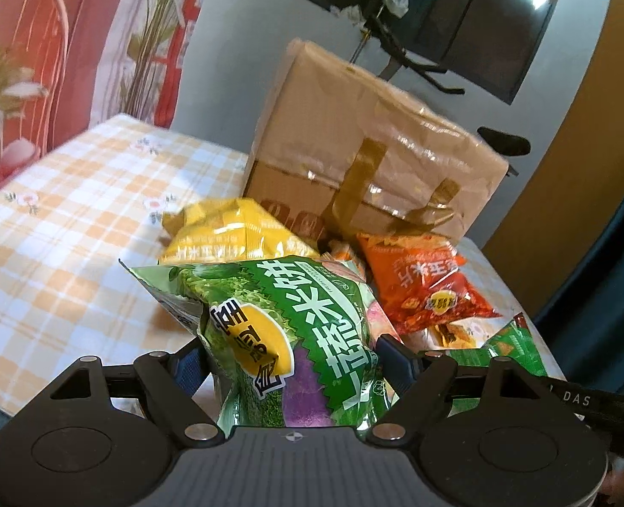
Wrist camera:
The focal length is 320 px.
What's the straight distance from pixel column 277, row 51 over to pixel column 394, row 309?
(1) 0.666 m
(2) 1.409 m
(2) 1.409 m
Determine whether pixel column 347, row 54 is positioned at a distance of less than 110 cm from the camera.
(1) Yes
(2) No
(2) No
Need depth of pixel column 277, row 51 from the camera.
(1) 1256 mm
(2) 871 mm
(1) 1256 mm
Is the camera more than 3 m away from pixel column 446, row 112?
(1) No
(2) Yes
(1) No
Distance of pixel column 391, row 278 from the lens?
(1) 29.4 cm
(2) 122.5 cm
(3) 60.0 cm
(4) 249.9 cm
(1) 29.4 cm
